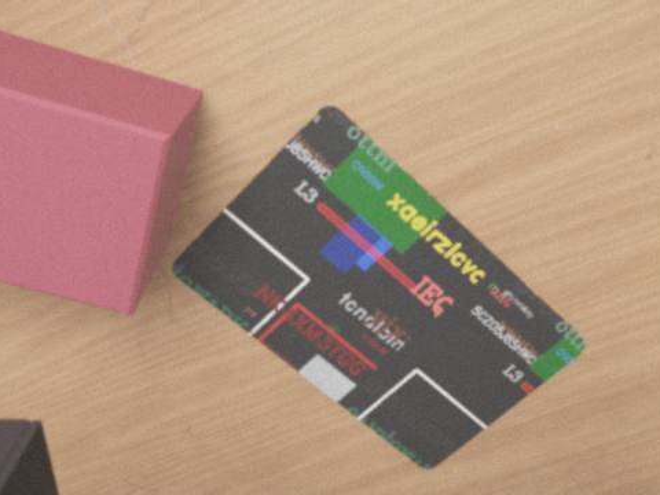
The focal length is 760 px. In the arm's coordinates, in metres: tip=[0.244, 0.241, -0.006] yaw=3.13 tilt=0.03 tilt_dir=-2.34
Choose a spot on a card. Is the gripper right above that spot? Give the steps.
Card: pixel (377, 293)
Going straight down, the gripper lands at: (358, 246)
Offset right in the picture: about 0.004 m
Offset up in the picture: about -0.012 m
Picture right, in the arm's axes = (cos(yaw), sin(yaw)) = (cos(3.13), sin(3.13)) = (-1.000, 0.012)
Picture up, in the arm's axes = (-sin(yaw), cos(yaw)) = (-0.012, -1.000)
Move = offset right * picture right + offset up * picture up = 0.004 * (-1.000, 0.012) + (-0.012) * (-0.012, -1.000) = (-0.004, 0.012) m
Target = tip + move = (0.244, 0.241) + (-0.004, 0.012) = (0.240, 0.253) m
Length of the move = sqrt((-0.004)^2 + 0.012^2) = 0.013 m
Lined up (within 0.02 m)? 0.013 < 0.02, so yes
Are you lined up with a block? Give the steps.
Block: pixel (41, 162)
Going straight down, the gripper lands at: (358, 246)
Offset right in the picture: about -0.053 m
Offset up in the picture: about 0.031 m
Picture right, in the arm's axes = (cos(yaw), sin(yaw)) = (cos(3.13), sin(3.13)) = (-1.000, 0.012)
Picture up, in the arm's axes = (-sin(yaw), cos(yaw)) = (-0.012, -1.000)
Move = offset right * picture right + offset up * picture up = -0.053 * (-1.000, 0.012) + 0.031 * (-0.012, -1.000) = (0.053, -0.032) m
Target = tip + move = (0.244, 0.241) + (0.053, -0.032) = (0.297, 0.209) m
Length of the move = sqrt(0.053^2 + (-0.032)^2) = 0.062 m
Lined up (within 0.02 m)? 0.062 >= 0.02, so no
